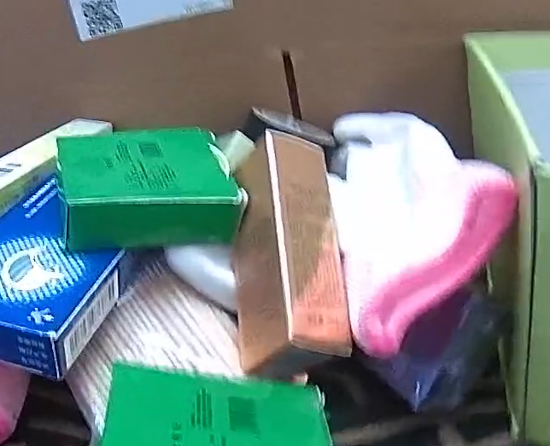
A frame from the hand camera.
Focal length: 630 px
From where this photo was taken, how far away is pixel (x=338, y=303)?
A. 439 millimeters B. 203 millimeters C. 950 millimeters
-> B
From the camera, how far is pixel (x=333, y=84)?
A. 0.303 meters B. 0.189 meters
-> A
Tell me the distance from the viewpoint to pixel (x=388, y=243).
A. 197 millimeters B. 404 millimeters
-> A
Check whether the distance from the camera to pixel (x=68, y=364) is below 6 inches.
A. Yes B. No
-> B
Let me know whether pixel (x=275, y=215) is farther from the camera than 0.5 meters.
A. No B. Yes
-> A
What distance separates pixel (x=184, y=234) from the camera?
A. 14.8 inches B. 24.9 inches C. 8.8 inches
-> C
